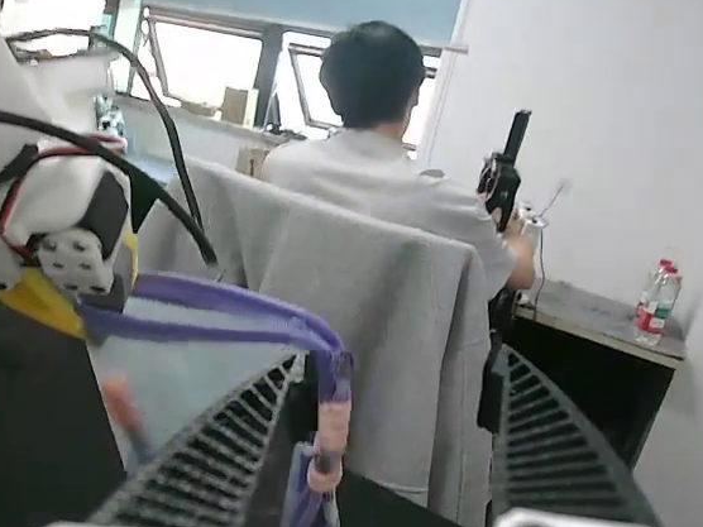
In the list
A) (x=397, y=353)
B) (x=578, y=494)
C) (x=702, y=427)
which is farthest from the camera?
(x=702, y=427)

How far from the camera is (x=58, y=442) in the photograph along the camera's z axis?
48.2 cm

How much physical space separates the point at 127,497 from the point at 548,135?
6.277ft

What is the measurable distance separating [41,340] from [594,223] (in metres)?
1.589

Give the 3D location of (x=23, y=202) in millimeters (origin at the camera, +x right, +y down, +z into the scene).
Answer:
(-113, -21, 200)

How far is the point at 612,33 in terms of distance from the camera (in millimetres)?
1705

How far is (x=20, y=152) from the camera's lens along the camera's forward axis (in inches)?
7.81

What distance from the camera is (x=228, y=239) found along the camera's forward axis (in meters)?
0.824

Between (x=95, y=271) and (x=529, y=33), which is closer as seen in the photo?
(x=95, y=271)

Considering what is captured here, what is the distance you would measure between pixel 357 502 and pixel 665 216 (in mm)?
1520

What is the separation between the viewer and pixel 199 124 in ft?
7.958

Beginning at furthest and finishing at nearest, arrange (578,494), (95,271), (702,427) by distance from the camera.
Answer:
(702,427), (95,271), (578,494)

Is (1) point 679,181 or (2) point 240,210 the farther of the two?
(1) point 679,181

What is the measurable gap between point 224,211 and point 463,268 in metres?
0.346

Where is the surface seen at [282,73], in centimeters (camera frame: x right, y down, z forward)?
(-27.1, -74.7, 226.7)

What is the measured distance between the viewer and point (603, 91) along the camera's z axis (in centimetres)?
173.0

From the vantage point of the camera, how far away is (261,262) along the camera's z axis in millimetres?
804

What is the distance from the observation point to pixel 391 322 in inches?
29.36

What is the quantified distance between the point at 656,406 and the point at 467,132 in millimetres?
1029

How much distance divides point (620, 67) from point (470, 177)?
1.806 feet

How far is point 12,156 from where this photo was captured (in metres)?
0.196

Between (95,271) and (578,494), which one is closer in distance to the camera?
(578,494)

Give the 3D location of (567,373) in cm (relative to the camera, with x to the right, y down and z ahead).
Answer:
(59.6, 30.4, 157.7)
